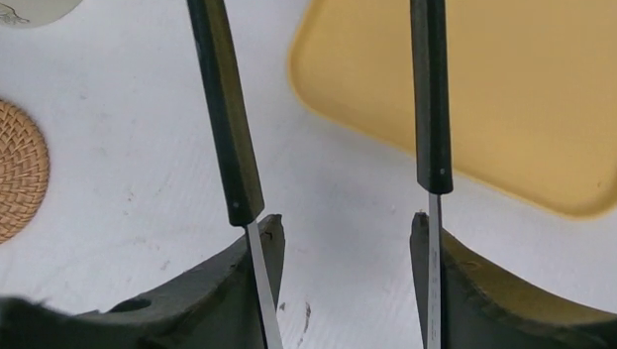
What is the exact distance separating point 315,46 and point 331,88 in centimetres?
2.9

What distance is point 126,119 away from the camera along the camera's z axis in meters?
0.285

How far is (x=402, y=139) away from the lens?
0.261 metres

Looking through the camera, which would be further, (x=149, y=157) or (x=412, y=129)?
(x=149, y=157)

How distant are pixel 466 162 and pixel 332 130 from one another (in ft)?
0.282

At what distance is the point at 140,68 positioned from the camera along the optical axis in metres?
0.285

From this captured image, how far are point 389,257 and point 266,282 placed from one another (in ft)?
0.527

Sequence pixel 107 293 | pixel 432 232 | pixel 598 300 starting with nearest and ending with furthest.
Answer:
pixel 432 232, pixel 598 300, pixel 107 293

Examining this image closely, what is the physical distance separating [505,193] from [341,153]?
0.341ft

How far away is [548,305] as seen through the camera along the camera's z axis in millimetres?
68

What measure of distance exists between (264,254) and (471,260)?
5.1cm

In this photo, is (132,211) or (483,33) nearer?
(483,33)

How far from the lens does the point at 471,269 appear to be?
0.298 feet

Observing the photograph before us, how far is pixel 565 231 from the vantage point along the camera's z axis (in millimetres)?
249

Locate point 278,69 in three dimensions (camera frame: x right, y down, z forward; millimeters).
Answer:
(-18, -67, 275)

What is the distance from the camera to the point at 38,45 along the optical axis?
0.294 metres

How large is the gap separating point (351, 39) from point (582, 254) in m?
0.197

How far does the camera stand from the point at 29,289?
0.938 ft

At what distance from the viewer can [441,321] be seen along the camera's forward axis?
0.317ft

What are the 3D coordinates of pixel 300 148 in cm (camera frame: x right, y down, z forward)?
(-0.4, -1.7, 27.1)

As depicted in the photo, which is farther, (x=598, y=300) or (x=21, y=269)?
(x=21, y=269)

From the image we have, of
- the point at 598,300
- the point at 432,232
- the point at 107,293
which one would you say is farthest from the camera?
the point at 107,293

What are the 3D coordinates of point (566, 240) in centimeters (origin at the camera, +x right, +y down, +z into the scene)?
(15.9, 4.1, 24.9)
